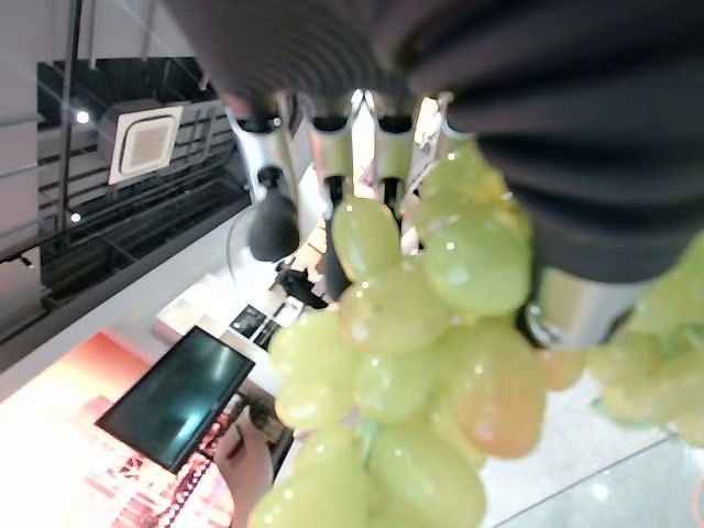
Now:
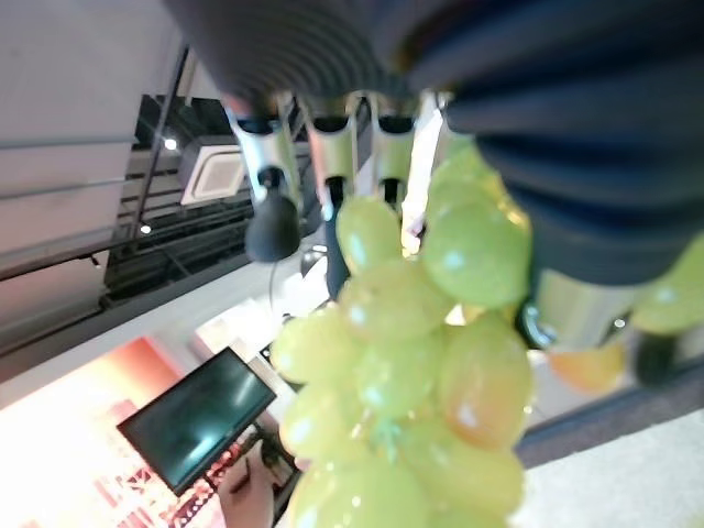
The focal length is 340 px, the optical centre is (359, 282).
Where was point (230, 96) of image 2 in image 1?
on the gripper
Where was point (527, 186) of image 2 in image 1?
on the gripper
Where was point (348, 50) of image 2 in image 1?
on the gripper
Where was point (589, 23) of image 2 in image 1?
on the gripper
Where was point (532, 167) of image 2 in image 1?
on the gripper
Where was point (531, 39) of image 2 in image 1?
on the gripper
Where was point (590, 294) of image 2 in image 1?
on the gripper
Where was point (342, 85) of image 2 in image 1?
on the gripper
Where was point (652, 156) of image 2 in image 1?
on the gripper
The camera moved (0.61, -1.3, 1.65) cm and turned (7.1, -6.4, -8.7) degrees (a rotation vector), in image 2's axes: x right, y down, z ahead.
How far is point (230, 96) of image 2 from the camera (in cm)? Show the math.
In image 1: it moves with the camera, so can't triangulate
Depth by eye ≈ 8.6 cm
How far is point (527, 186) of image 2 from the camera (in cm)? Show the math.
In image 1: it moves with the camera, so can't triangulate
Depth by eye ≈ 6.1 cm
